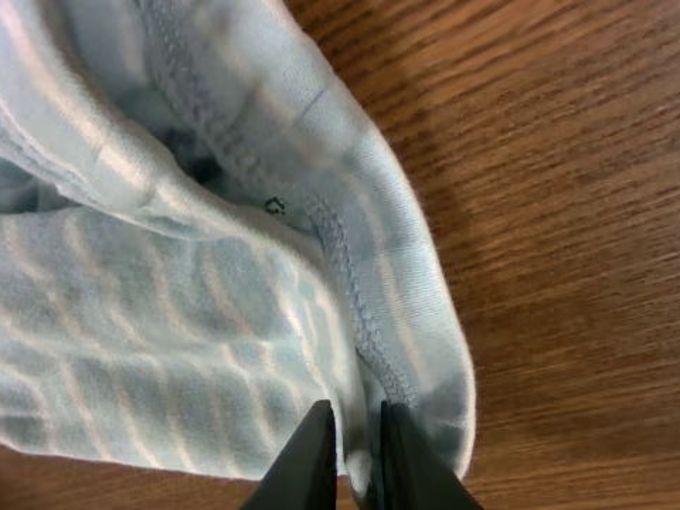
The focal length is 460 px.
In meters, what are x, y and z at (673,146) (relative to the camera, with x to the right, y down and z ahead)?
(0.056, -0.018, 0.073)

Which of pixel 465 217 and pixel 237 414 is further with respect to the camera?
pixel 237 414

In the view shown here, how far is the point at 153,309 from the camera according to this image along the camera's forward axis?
9.9 cm

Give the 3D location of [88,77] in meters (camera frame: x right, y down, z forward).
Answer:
(-0.045, -0.032, 0.085)

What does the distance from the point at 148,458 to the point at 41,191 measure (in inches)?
2.75

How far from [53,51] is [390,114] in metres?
0.06

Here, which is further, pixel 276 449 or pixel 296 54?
pixel 276 449

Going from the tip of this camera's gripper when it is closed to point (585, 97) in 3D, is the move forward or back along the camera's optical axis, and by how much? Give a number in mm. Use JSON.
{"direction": "back", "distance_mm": 22}

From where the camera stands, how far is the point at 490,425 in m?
0.11

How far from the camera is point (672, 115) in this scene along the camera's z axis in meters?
0.07

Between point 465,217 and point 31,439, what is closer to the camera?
point 465,217

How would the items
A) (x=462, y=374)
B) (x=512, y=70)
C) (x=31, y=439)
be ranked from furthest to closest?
(x=31, y=439) → (x=462, y=374) → (x=512, y=70)

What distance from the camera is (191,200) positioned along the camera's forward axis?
88mm

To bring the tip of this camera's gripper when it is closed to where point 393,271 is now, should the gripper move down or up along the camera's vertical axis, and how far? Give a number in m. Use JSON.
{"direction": "up", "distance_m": 0.031}

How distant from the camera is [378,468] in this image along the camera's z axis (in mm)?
90

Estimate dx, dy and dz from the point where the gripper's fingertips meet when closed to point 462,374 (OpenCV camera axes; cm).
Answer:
(2.0, -0.9, 0.1)

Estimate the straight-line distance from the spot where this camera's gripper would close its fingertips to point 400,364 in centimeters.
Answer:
1.4

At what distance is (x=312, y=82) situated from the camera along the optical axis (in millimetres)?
80

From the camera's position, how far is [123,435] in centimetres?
12.0

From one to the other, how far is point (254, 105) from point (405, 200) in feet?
0.11

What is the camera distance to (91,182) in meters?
0.09

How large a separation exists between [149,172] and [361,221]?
0.04m

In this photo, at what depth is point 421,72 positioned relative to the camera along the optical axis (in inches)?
3.08

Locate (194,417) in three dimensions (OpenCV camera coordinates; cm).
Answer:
(-3.5, 4.0, 11.5)

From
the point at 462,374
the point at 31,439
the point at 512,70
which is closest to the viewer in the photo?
the point at 512,70

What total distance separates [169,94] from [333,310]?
5.2 cm

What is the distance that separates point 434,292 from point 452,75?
40 mm
